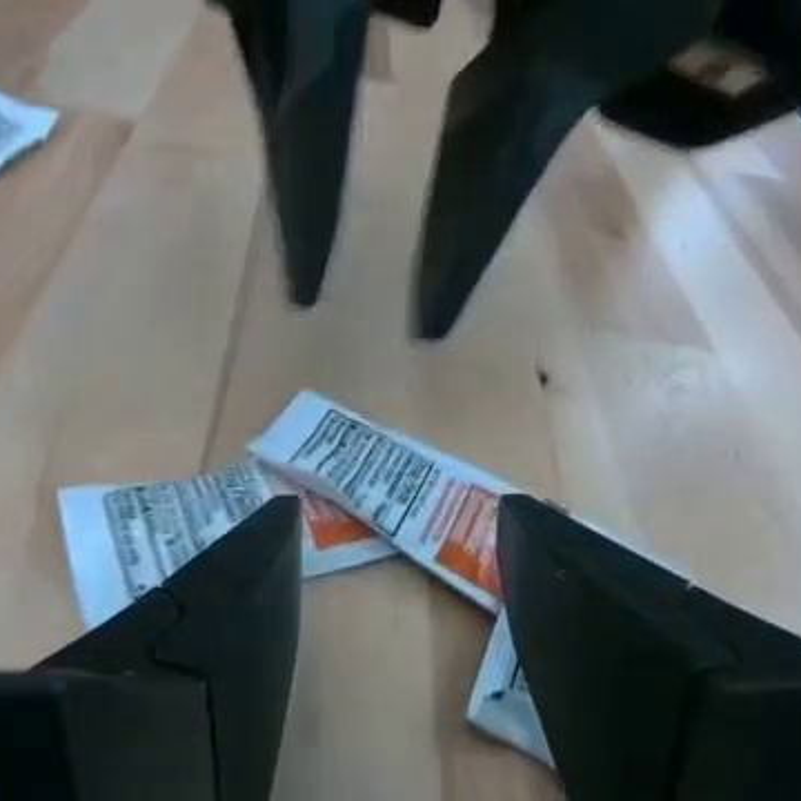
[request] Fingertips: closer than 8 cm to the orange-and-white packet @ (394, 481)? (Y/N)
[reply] Y
